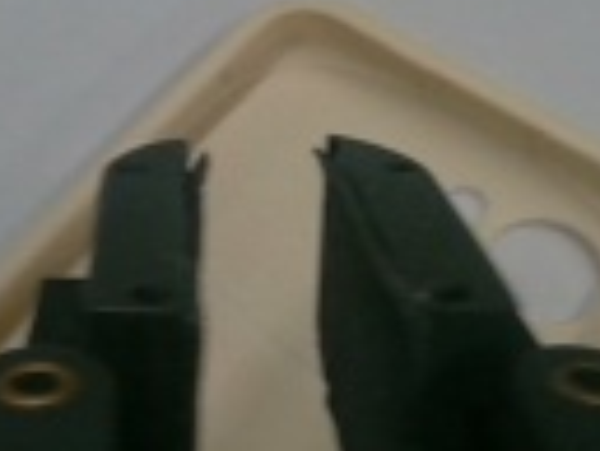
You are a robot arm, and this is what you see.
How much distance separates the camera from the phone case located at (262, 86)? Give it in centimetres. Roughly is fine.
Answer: From the lens, the phone case located at (262, 86) is about 18 centimetres away.
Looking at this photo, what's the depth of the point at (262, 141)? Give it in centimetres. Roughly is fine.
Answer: The z-distance from the camera to the point at (262, 141) is 17 centimetres.
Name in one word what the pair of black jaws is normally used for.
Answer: Gripping
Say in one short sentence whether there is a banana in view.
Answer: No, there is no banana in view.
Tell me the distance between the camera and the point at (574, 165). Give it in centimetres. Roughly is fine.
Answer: The camera is separated from the point at (574, 165) by 18 centimetres.
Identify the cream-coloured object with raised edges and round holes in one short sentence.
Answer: It looks like a phone case.
